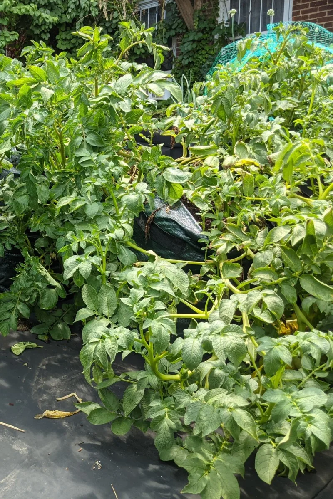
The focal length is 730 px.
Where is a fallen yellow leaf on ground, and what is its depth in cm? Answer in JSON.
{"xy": [55, 414], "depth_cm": 173.8}
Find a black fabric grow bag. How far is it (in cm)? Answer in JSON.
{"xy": [170, 232], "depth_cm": 197.6}
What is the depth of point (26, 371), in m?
1.905
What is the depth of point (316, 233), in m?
1.551
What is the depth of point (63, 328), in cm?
207.3
